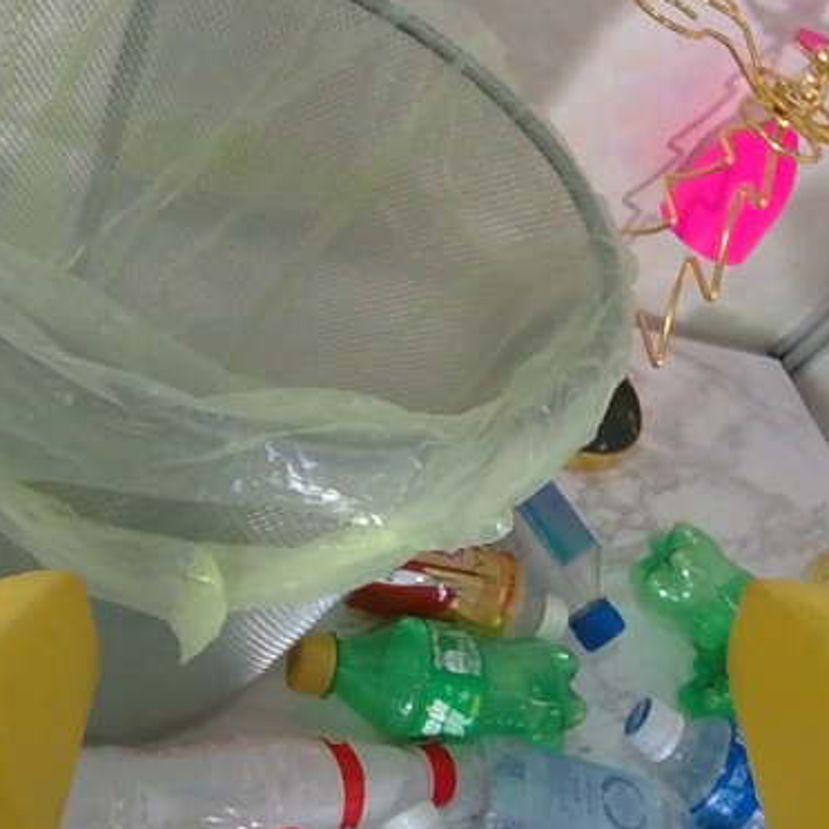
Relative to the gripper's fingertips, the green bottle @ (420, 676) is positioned 0.2 centimeters right, 28.3 centimeters down and 22.9 centimeters forward.
